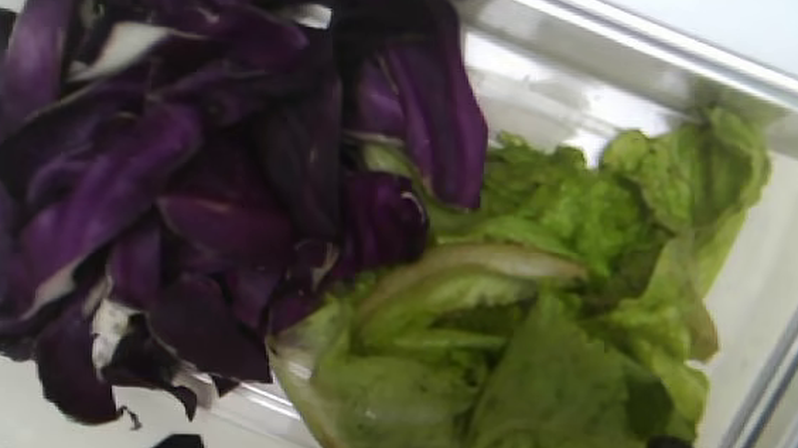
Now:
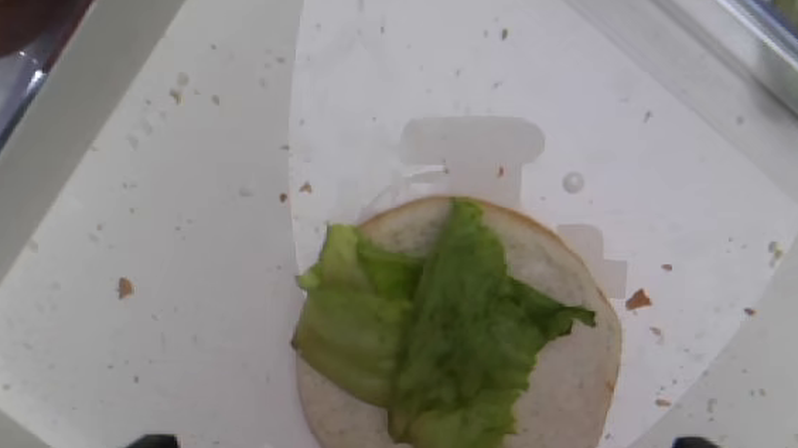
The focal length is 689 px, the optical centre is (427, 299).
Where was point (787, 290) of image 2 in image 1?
out of view
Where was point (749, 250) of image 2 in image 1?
out of view
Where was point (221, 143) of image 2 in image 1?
out of view
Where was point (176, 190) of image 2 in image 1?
out of view
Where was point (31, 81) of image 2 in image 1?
out of view
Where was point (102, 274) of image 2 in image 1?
out of view
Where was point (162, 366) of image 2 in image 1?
out of view
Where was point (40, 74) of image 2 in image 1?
out of view
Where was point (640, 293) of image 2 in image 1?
out of view
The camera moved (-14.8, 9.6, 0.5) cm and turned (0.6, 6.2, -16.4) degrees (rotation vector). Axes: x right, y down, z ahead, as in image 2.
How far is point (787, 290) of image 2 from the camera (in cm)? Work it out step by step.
Match in image 1: out of view, so can't triangulate
Estimated depth: about 20.1 cm
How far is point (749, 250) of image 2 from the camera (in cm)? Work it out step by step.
Match in image 1: out of view, so can't triangulate
Estimated depth: about 19.9 cm
